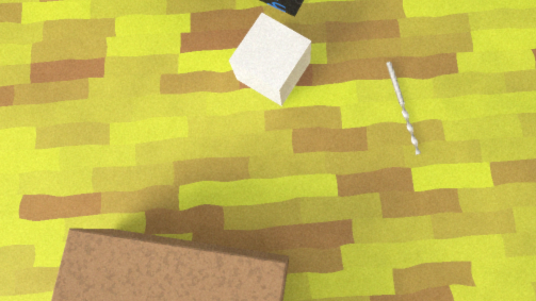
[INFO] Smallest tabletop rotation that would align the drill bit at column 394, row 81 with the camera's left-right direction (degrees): 76°
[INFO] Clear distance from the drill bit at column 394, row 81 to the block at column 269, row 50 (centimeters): 4.9 cm
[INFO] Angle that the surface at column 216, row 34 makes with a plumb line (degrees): 90°
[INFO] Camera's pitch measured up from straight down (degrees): 10°
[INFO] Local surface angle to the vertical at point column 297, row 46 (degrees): 90°
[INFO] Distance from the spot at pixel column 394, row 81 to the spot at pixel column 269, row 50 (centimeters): 8.6 cm
